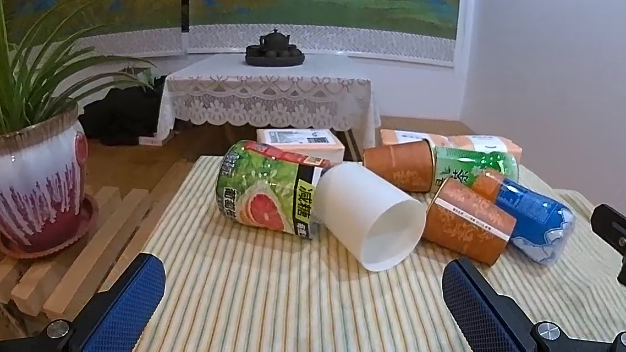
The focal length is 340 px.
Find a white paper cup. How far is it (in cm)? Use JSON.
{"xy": [374, 219], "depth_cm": 26.5}
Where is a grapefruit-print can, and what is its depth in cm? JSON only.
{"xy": [267, 185], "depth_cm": 30.5}
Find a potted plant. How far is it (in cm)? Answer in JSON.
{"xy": [41, 130], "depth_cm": 24.7}
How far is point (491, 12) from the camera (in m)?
1.422
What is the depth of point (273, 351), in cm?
21.0
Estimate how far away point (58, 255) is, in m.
0.296
